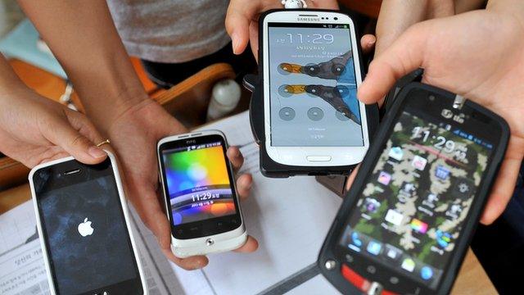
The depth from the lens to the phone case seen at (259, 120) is 20.8in.
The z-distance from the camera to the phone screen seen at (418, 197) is 18.5in.
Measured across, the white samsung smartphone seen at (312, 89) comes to 3.2in.
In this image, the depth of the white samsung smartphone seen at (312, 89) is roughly 21.5in.
